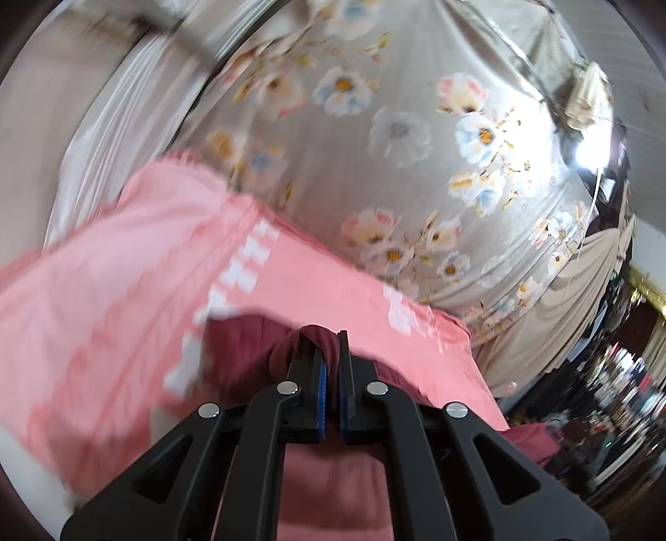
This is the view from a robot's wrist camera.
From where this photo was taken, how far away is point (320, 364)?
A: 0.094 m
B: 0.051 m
A
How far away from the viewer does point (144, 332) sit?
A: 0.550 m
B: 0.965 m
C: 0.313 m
C
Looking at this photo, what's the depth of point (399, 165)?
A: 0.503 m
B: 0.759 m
B
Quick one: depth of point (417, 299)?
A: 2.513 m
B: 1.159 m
B
